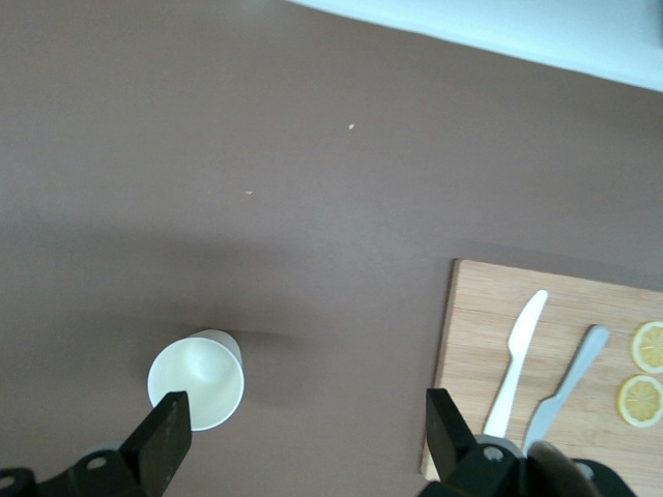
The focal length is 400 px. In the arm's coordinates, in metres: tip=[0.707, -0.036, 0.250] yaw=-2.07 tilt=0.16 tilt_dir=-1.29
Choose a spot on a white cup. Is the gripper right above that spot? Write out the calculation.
White cup: pixel (201, 364)
Going straight down, the gripper lands at: (292, 308)
Error right in the image ≈ -0.092 m
Error up in the image ≈ -0.055 m
Image right, in the arm's axes = (cos(yaw), sin(yaw)) = (cos(-2.07), sin(-2.07)) = (-0.479, -0.878)
Image up, in the arm's axes = (-sin(yaw), cos(yaw)) = (0.878, -0.479)
Move = error right · image right + error up · image up = -0.092 · (-0.479, -0.878) + (-0.055) · (0.878, -0.479) = (-0.004, 0.107) m
Target = tip + move = (0.707, -0.036) + (-0.004, 0.107) = (0.703, 0.071) m
Length of the move = √((-0.004)² + 0.107²) = 0.107 m
Lined up (within 0.02 m)? 0.107 ≥ 0.02, so no
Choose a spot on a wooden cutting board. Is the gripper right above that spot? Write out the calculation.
Wooden cutting board: pixel (489, 294)
Going straight down, the gripper lands at: (292, 308)
Error right in the image ≈ 0.207 m
Error up in the image ≈ 0.011 m
Image right, in the arm's axes = (cos(yaw), sin(yaw)) = (cos(-2.07), sin(-2.07)) = (-0.479, -0.878)
Image up, in the arm's axes = (-sin(yaw), cos(yaw)) = (0.878, -0.479)
Move = error right · image right + error up · image up = 0.207 · (-0.479, -0.878) + 0.011 · (0.878, -0.479) = (-0.089, -0.187) m
Target = tip + move = (0.707, -0.036) + (-0.089, -0.187) = (0.618, -0.223) m
Length of the move = √((-0.089)² + (-0.187)²) = 0.207 m
Lined up (within 0.02 m)? 0.207 ≥ 0.02, so no
